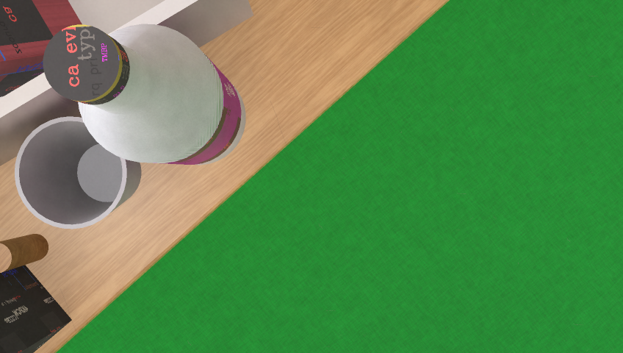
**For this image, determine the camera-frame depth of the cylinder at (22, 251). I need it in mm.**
roughly 539 mm

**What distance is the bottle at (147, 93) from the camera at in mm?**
roughly 343 mm

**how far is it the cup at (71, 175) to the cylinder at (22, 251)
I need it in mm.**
roughly 71 mm

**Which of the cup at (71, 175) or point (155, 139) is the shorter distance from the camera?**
point (155, 139)

